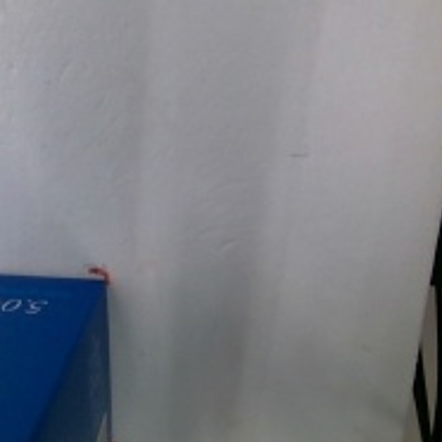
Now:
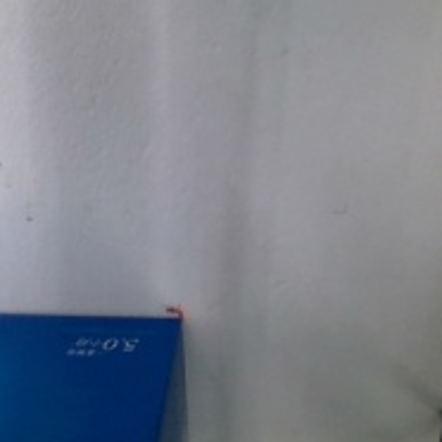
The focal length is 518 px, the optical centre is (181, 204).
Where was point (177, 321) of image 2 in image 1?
[100, 285]
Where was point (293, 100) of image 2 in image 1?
[247, 14]
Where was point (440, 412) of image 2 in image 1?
[404, 402]
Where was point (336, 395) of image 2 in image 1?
[286, 380]
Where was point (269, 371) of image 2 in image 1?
[209, 349]
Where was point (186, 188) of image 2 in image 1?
[115, 120]
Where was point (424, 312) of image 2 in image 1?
[391, 282]
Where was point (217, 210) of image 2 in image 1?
[151, 148]
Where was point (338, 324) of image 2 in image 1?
[291, 294]
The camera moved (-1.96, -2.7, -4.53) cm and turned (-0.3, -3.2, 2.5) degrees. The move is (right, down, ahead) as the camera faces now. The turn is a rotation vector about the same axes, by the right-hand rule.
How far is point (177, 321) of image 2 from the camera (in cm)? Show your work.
In image 1: (100, 285)
Lens distortion: small
With the camera's turn undone = (100, 285) rotated by (0.3, 3.2, -2.5) degrees = (133, 284)
Parallax in x = 133 − 177 = -44 px
Pixels from centre = 133 − 181 = -48 px
Depth = (focal length × move right − pixels from centre × move ahead) ÷ parallax = (518 × (-1.96) − (-48) × (-4.53)) ÷ (-44) = (-1015.28 − 217.44) ÷ (-44) = -1232.72 ÷ (-44) = 28.0 cm
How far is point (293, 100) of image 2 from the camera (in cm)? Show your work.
In image 1: (247, 14)
Lens distortion: small
With the camera's turn undone = (247, 14) rotated by (0.3, 3.2, -2.5) degrees = (268, 6)
Parallax in y = 6 − 100 = -94 px
Pixels from centre = 6 − 204 = -198 px
Depth = (focal length × move down − pixels from centre × move ahead) ÷ parallax = (518 × (-2.7) − (-198) × (-4.53)) ÷ (-94) = (-1398.6 − 896.94) ÷ (-94) = -2295.54 ÷ (-94) = 24.4 cm
